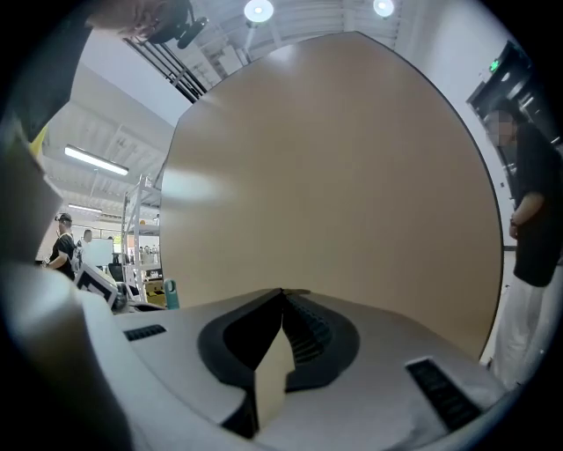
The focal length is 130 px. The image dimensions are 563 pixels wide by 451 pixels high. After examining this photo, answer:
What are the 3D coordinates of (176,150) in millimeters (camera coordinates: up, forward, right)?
(294, 409, -422)

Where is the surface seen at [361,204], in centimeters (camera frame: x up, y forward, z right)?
(2.8, 17.7, 11.7)

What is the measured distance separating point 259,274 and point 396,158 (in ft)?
0.997

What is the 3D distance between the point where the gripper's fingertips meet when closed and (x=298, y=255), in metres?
0.110

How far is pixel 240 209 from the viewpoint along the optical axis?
0.849 ft

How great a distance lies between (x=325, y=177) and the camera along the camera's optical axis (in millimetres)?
199

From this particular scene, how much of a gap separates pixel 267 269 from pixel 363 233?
16.9cm

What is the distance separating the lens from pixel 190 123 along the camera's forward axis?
392 mm

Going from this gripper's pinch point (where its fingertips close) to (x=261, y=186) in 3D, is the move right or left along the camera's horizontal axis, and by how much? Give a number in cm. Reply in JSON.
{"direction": "left", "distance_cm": 3.1}

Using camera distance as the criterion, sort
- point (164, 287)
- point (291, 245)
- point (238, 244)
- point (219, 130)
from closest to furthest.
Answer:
point (291, 245)
point (238, 244)
point (219, 130)
point (164, 287)

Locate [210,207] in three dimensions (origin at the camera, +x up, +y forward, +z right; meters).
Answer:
(0.038, 0.293, -0.169)

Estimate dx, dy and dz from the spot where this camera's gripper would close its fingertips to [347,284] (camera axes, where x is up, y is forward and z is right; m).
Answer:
(-0.040, 0.074, 0.106)

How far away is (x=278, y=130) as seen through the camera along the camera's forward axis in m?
0.236

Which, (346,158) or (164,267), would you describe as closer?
(346,158)

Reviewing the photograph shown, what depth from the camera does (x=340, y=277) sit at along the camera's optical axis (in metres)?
0.184

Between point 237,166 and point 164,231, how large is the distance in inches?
14.97

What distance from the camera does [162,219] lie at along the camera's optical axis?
39.7 centimetres

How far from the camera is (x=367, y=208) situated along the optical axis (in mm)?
173

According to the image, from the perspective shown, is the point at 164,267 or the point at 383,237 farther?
the point at 164,267

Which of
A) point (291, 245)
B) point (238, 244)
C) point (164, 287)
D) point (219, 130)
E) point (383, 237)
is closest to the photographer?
point (383, 237)

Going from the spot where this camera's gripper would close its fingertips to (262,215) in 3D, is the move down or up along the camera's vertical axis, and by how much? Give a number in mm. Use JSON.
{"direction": "up", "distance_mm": 68}

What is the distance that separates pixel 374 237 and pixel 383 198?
0.190 ft

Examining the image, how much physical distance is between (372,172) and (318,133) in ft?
0.374

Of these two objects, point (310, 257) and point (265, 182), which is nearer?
point (310, 257)

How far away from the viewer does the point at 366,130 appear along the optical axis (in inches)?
6.80

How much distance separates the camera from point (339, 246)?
0.617ft

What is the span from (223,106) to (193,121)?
0.177 meters
